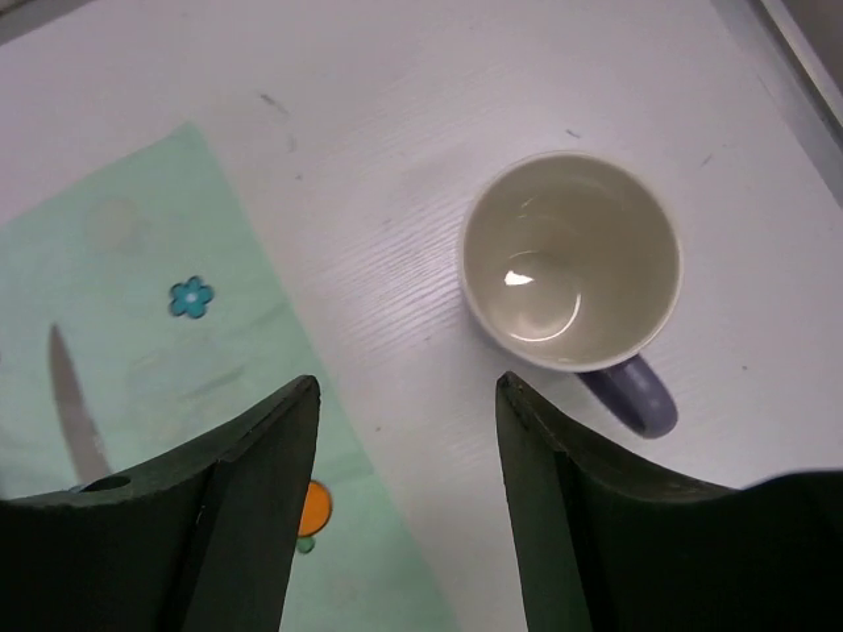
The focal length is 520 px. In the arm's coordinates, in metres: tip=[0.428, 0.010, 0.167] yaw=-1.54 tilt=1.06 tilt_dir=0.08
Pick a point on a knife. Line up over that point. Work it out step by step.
Knife: pixel (77, 424)
Going straight down, the gripper lands at: (436, 402)
Gap right in the picture ≈ -0.206 m
Gap up in the picture ≈ -0.012 m
Picture right, in the arm's axes = (cos(yaw), sin(yaw)) = (cos(-1.54), sin(-1.54)) = (0.031, -1.000)
Picture up, in the arm's axes = (-sin(yaw), cos(yaw)) = (1.000, 0.031)
Move = gap right · picture right + gap up · picture up = -0.206 · (0.031, -1.000) + (-0.012) · (1.000, 0.031) = (-0.018, 0.206) m
Target = tip + move = (0.428, 0.010) + (-0.018, 0.206) = (0.410, 0.216) m
Distance to move = √((-0.018)² + 0.206²) = 0.207 m
Lined up already (within 0.02 m)? 0.207 ≥ 0.02, so no
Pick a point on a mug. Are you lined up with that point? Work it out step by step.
Mug: pixel (572, 250)
Going straight down, the gripper lands at: (436, 402)
Gap right in the picture ≈ 0.069 m
Gap up in the picture ≈ 0.070 m
Picture right, in the arm's axes = (cos(yaw), sin(yaw)) = (cos(-1.54), sin(-1.54)) = (0.031, -1.000)
Picture up, in the arm's axes = (-sin(yaw), cos(yaw)) = (1.000, 0.031)
Move = gap right · picture right + gap up · picture up = 0.069 · (0.031, -1.000) + 0.070 · (1.000, 0.031) = (0.072, -0.067) m
Target = tip + move = (0.428, 0.010) + (0.072, -0.067) = (0.500, -0.057) m
Distance to move = √(0.072² + (-0.067)²) = 0.098 m
Lined up (within 0.02 m)? 0.098 ≥ 0.02, so no
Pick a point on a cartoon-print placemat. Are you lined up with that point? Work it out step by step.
Cartoon-print placemat: pixel (150, 325)
Going straight down, the gripper lands at: (436, 402)
Gap right in the picture ≈ -0.166 m
Gap up in the picture ≈ 0.045 m
Picture right, in the arm's axes = (cos(yaw), sin(yaw)) = (cos(-1.54), sin(-1.54)) = (0.031, -1.000)
Picture up, in the arm's axes = (-sin(yaw), cos(yaw)) = (1.000, 0.031)
Move = gap right · picture right + gap up · picture up = -0.166 · (0.031, -1.000) + 0.045 · (1.000, 0.031) = (0.040, 0.167) m
Target = tip + move = (0.428, 0.010) + (0.040, 0.167) = (0.468, 0.177) m
Distance to move = √(0.040² + 0.167²) = 0.172 m
Lined up (within 0.02 m)? 0.172 ≥ 0.02, so no
